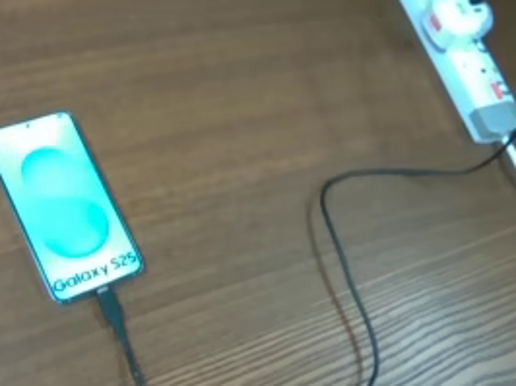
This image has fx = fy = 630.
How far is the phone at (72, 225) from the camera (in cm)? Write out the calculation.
Real size ≈ 14.4 cm
Endpoints: (26, 120), (100, 287)
Size in pixels = sqrt((100 - 26)^2 + (287 - 120)^2) = 183 px
Distance = focal length * real size / size in pixels = 630 * 14.4 / 183 = 49.6 cm
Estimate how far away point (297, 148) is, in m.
0.571
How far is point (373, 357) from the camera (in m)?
0.523
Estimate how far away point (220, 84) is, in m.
0.567
